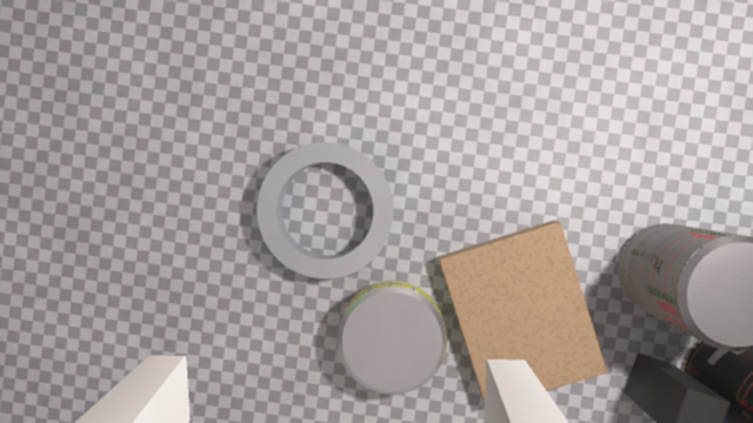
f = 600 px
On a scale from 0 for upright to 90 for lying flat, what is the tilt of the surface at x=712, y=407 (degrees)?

90

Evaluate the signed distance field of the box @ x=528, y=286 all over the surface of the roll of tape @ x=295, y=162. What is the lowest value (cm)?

4.4

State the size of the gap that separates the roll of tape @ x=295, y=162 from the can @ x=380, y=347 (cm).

1.7

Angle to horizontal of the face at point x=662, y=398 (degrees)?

90

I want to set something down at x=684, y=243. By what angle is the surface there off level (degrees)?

90

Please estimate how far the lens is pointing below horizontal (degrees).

86

